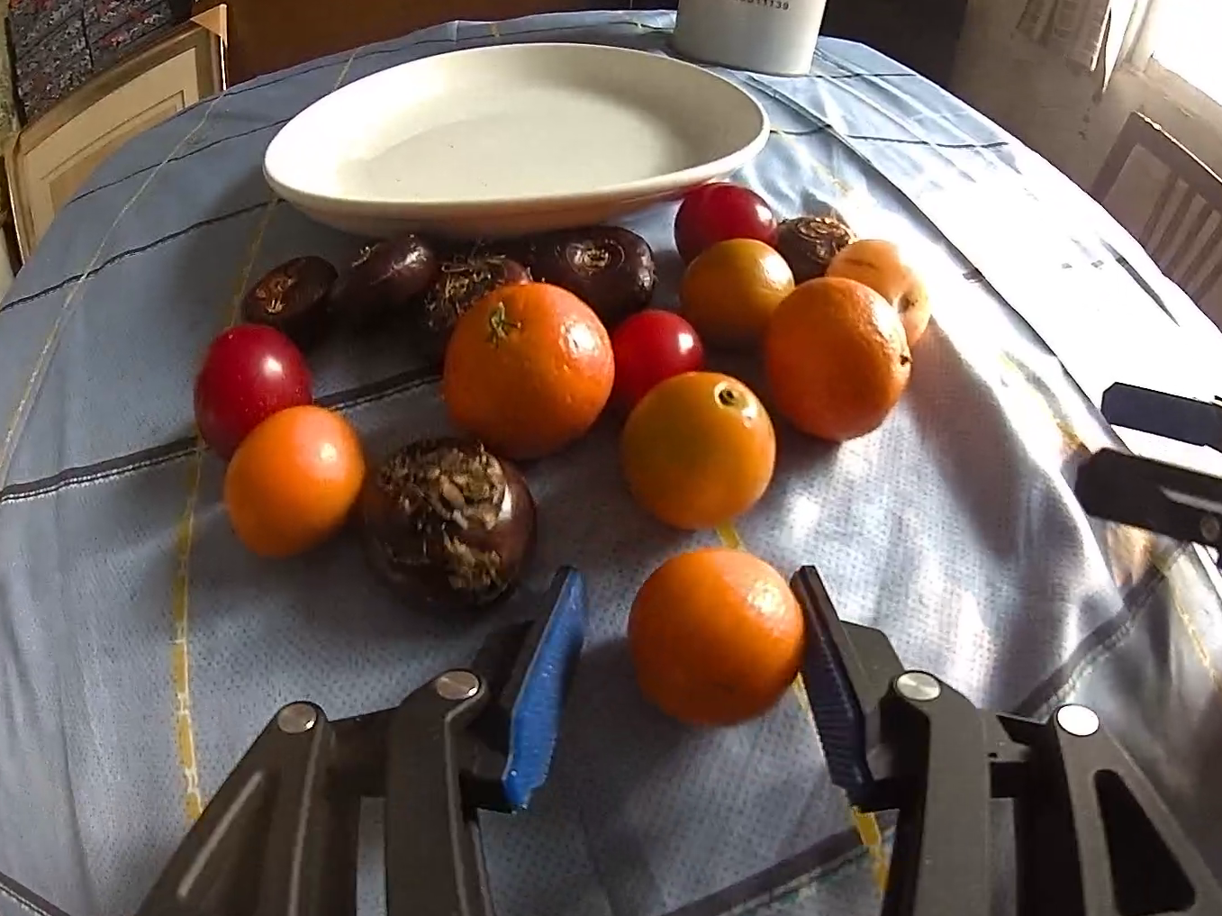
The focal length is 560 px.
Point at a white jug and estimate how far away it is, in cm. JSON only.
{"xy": [736, 29], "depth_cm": 38.9}
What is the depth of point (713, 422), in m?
0.12
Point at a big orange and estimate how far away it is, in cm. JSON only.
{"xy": [716, 622], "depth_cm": 9.1}
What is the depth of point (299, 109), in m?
0.30
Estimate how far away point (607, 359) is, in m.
0.14
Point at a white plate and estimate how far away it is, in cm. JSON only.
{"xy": [511, 139], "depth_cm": 25.3}
